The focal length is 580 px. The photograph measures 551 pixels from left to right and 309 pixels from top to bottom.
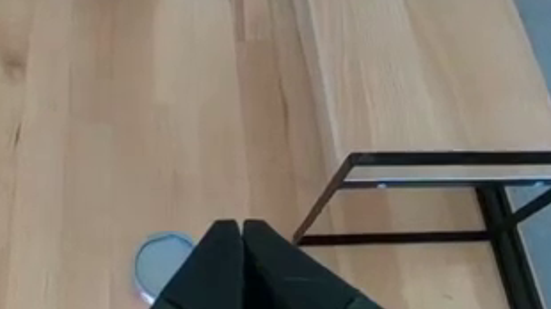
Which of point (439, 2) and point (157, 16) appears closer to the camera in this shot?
point (439, 2)

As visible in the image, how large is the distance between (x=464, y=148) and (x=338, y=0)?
0.171 m

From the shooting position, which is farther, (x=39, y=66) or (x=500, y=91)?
(x=39, y=66)

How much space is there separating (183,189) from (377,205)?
202mm

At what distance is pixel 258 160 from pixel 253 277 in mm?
530

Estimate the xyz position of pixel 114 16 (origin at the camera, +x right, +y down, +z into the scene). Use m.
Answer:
(-0.191, -0.165, 0.661)

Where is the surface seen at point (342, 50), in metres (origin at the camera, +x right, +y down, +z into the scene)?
(0.055, -0.090, 0.512)

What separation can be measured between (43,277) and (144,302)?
98 millimetres

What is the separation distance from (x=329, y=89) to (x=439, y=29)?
130 mm

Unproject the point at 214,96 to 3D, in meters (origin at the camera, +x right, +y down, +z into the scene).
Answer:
(-0.070, -0.065, 0.639)

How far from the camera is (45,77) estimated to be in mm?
604

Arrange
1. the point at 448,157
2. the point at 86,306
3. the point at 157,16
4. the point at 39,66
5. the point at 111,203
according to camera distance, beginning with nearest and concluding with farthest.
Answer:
1. the point at 448,157
2. the point at 86,306
3. the point at 111,203
4. the point at 39,66
5. the point at 157,16

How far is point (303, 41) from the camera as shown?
27.54 inches

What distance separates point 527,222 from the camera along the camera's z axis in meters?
0.643

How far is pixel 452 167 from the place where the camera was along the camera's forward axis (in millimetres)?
451

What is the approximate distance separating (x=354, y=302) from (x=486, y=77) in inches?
19.45

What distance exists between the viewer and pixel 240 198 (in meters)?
0.591

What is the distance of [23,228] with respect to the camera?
1.723ft

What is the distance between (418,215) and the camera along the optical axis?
62.6cm

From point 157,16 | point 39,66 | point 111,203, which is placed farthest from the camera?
point 157,16

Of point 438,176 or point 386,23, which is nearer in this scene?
point 438,176

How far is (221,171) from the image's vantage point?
23.62 inches

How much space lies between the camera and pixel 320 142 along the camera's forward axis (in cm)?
64.1
